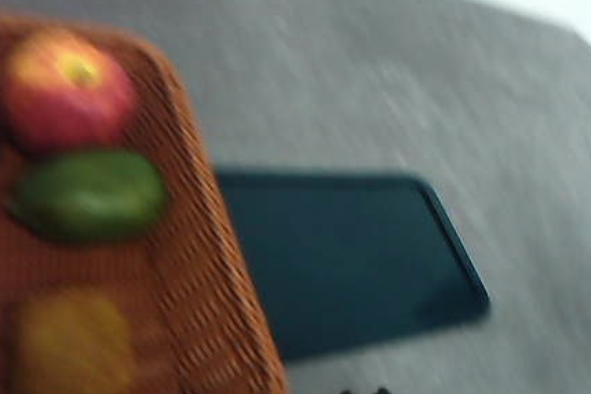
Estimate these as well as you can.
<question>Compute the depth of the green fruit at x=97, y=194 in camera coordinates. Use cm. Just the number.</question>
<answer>34.1</answer>
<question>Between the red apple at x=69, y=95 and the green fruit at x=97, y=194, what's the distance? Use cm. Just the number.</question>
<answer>5.8</answer>
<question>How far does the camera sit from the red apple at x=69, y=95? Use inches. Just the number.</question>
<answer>13.6</answer>
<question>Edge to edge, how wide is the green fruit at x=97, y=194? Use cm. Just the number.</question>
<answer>5.0</answer>
